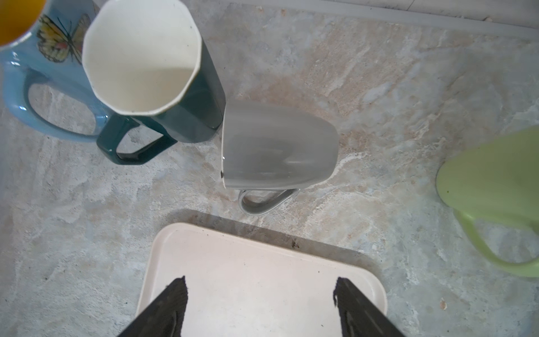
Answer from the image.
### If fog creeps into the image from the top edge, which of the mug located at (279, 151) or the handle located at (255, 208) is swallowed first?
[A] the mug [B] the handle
[A] the mug

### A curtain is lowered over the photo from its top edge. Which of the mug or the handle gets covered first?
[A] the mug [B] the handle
[A] the mug

